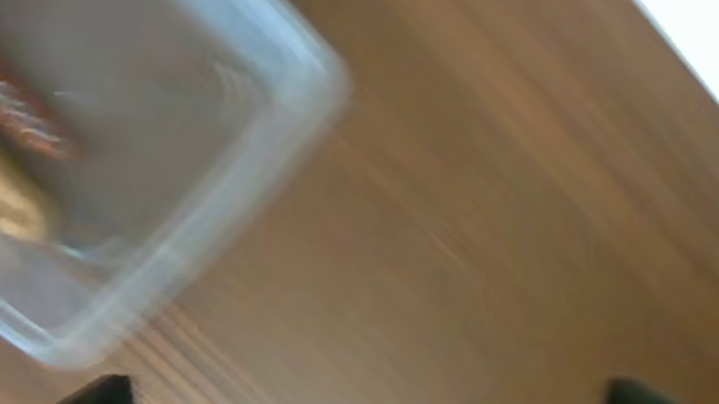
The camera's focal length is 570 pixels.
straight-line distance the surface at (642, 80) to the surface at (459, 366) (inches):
10
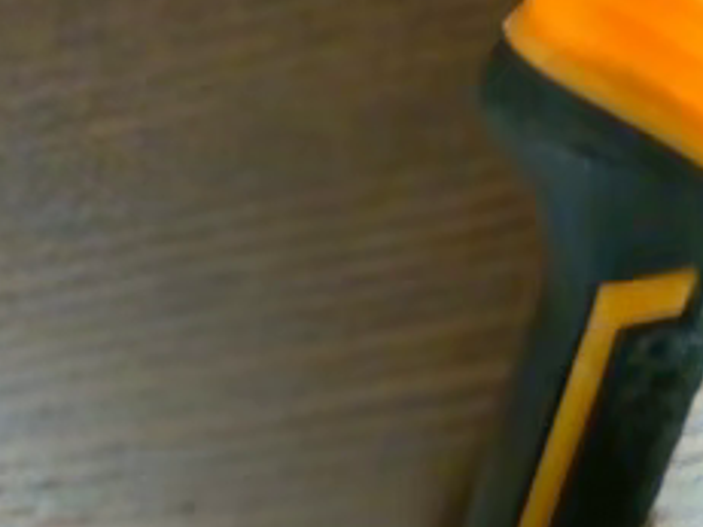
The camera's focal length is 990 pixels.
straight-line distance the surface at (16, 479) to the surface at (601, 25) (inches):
3
